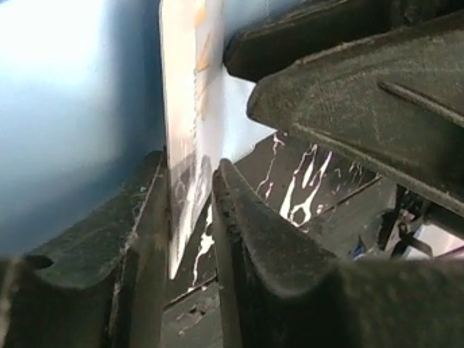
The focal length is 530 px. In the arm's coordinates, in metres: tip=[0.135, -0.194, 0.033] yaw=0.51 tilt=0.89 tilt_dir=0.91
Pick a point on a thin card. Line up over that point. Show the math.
Thin card: at (193, 4)
Going straight down, the gripper lands at: (183, 162)
Offset right in the image: about 0.006 m
Offset up in the image: about 0.045 m
Image right, in the arm's axes = (cos(yaw), sin(yaw)) = (cos(0.51), sin(0.51)) = (0.873, 0.488)
Image up, in the arm's axes = (-sin(yaw), cos(yaw)) = (-0.488, 0.873)
Move = offset right * image right + offset up * image up = 0.006 * (0.873, 0.488) + 0.045 * (-0.488, 0.873) = (-0.017, 0.042) m
New position = tip + move = (0.135, -0.194) + (-0.017, 0.042) = (0.118, -0.152) m
Length of the move = sqrt((-0.017)^2 + 0.042^2) = 0.045 m
Lined up to begin with (within 0.02 m)? 0.045 >= 0.02, so no
